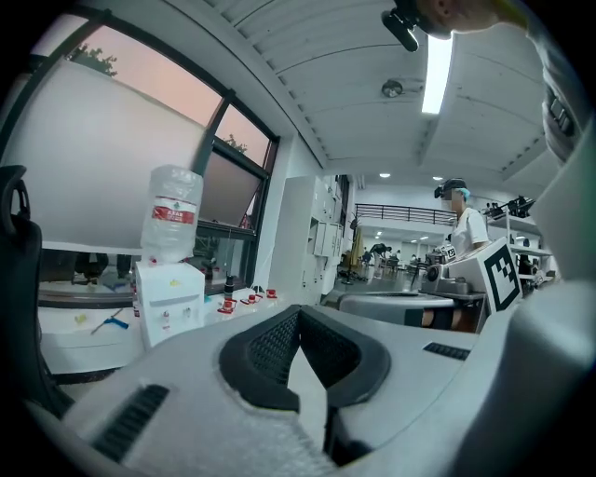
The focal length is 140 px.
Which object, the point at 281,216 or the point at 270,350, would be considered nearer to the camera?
the point at 270,350

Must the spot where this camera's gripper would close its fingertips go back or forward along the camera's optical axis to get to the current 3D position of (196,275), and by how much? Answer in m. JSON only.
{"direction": "forward", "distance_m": 0.463}

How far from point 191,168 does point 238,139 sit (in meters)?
0.702

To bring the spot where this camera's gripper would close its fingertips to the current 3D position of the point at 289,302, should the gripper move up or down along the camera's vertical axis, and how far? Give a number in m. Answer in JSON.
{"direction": "down", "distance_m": 0.683}

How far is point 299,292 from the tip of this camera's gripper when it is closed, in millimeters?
1436

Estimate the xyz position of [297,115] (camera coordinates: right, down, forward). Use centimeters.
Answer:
(0.9, -168.7, 160.5)

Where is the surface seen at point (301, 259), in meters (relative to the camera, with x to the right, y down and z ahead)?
(0.046, 0.252, 1.472)

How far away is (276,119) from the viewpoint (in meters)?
1.532

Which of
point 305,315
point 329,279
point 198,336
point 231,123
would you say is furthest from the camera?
point 329,279

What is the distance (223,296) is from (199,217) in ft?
2.783

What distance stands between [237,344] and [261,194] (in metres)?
1.888

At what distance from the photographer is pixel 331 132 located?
6.484 feet

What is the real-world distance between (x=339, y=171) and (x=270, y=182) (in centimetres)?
164.4

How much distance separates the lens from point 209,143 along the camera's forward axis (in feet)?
3.389

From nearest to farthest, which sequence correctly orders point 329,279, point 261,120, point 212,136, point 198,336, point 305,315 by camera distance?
1. point 198,336
2. point 305,315
3. point 212,136
4. point 261,120
5. point 329,279

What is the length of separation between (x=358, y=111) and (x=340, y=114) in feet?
0.857

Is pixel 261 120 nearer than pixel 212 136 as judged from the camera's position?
No

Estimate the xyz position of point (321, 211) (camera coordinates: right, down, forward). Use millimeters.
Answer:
(312, -301, 1736)

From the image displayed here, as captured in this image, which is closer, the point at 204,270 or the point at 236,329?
the point at 236,329

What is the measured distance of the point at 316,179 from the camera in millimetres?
1521

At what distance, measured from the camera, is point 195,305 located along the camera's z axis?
0.579 metres

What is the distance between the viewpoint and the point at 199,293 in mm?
588

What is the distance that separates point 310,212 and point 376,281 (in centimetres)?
344.6

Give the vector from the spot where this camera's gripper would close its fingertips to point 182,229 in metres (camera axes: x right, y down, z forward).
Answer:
(-0.523, -0.081, 0.424)

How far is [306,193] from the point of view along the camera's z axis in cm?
153.9

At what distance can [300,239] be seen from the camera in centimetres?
150.5

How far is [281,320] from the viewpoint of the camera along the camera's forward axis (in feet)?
0.270
